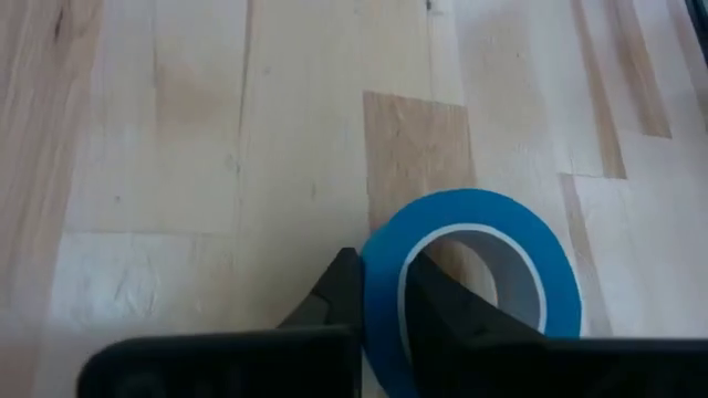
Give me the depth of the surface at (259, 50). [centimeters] 12.7 cm.
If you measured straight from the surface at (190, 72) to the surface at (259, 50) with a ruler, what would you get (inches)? 1.0 in.
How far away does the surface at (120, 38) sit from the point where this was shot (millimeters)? 113 mm.
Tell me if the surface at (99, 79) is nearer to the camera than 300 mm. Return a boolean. True
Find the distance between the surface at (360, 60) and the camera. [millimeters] 140 mm.
